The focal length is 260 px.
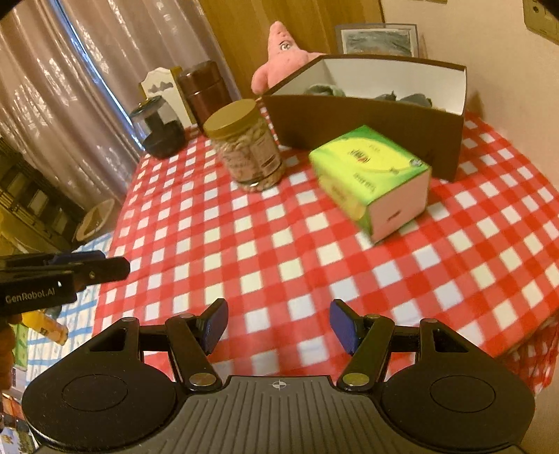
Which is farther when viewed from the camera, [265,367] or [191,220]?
[191,220]

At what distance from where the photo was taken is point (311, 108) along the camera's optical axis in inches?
15.03

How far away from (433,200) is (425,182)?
0.070m

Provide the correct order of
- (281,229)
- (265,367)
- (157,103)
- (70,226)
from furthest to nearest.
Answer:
(70,226) > (157,103) > (281,229) > (265,367)

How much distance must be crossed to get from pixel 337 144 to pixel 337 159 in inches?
1.41

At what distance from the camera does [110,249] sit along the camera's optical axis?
486mm

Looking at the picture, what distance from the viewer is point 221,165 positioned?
533 millimetres

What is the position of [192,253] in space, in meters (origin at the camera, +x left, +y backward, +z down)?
(0.139, -0.405, 0.020)

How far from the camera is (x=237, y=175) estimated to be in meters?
0.426

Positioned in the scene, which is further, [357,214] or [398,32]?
[398,32]

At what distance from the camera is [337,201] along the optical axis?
34.7 cm

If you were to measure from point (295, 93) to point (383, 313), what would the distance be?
45.6cm

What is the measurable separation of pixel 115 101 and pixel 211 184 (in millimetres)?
1423

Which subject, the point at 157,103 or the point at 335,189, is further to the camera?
the point at 157,103

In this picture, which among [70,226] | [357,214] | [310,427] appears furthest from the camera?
[70,226]

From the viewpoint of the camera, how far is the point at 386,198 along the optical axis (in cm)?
26.0

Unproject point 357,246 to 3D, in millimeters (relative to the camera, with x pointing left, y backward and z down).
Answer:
(-100, -322, 7)

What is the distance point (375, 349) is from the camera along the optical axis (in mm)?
71

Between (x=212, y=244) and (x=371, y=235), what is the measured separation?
23.9cm

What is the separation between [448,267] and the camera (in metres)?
0.262

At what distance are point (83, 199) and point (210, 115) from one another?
6.298 ft

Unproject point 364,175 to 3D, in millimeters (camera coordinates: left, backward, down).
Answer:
(-94, -272, -72)

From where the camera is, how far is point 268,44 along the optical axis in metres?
0.567
